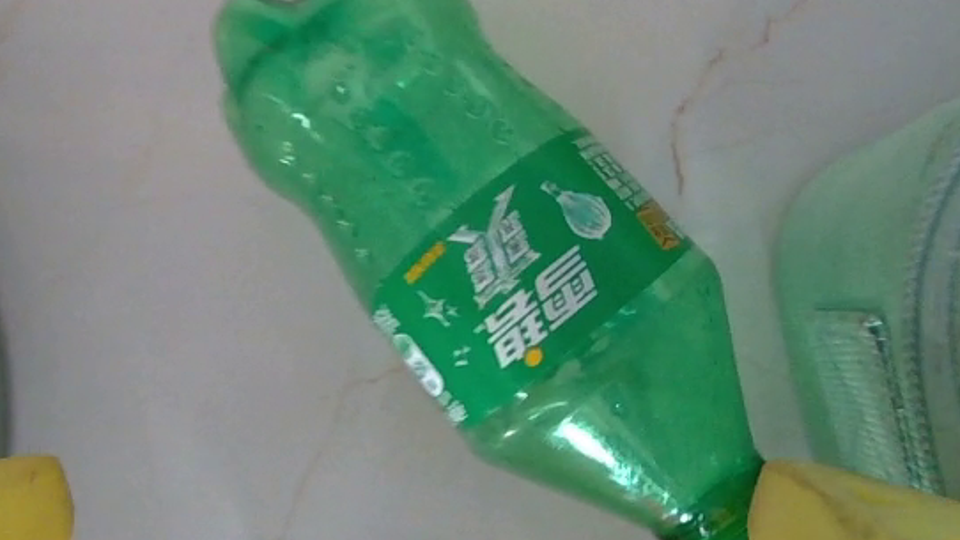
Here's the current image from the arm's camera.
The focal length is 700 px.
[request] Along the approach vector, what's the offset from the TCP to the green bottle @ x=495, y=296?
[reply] ~1.4 in
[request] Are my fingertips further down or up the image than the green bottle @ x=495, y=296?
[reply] down
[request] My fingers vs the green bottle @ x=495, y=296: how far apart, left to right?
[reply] right: 0.6 in
